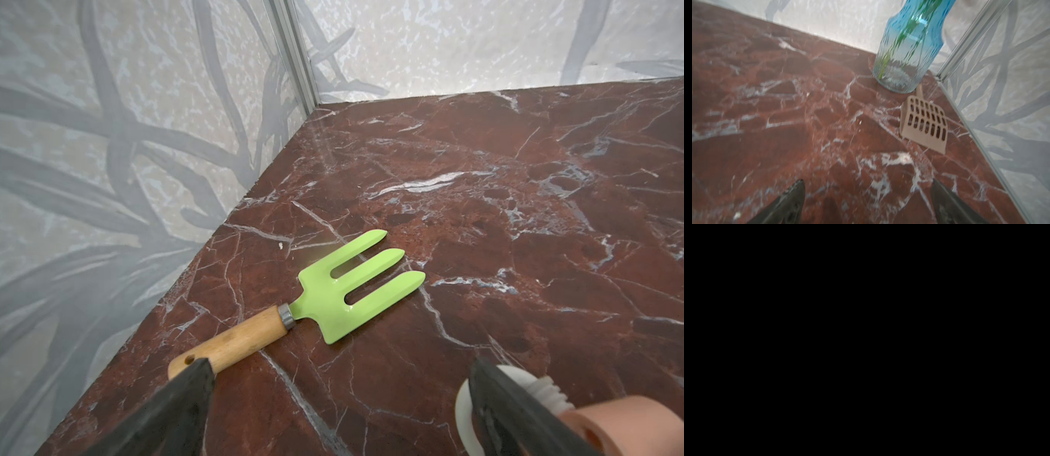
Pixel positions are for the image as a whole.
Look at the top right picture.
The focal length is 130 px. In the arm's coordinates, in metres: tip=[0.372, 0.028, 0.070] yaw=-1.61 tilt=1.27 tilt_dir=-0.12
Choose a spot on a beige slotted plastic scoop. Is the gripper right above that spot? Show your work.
Beige slotted plastic scoop: at (924, 124)
Going straight down, the gripper lands at: (853, 205)
Offset right in the picture ≈ 0.117 m
Offset up in the picture ≈ 0.116 m
Picture right, in the arm's axes = (cos(yaw), sin(yaw)) = (cos(-1.61), sin(-1.61)) = (-0.039, -0.999)
Picture up, in the arm's axes = (-sin(yaw), cos(yaw)) = (0.999, -0.039)
Move = offset right × picture right + offset up × picture up = 0.117 × (-0.039, -0.999) + 0.116 × (0.999, -0.039) = (0.111, -0.121) m
Target = tip + move = (0.372, 0.028) + (0.111, -0.121) = (0.483, -0.093) m
Length of the move = √(0.111² + (-0.121)²) = 0.164 m
Lined up (within 0.02 m)? 0.164 ≥ 0.02, so no
